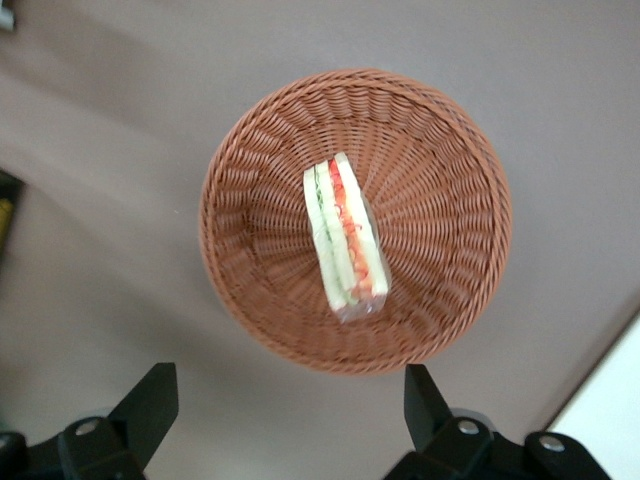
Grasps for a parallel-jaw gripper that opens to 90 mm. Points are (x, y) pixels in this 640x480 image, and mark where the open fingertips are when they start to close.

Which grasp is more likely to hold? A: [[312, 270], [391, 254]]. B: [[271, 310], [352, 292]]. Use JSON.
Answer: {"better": "A", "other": "finger_hits_object"}

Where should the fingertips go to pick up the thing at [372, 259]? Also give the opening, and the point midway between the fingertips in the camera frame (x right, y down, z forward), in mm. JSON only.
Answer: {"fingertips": [[303, 275], [399, 241]], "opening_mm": 86, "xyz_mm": [23, 12, 325]}

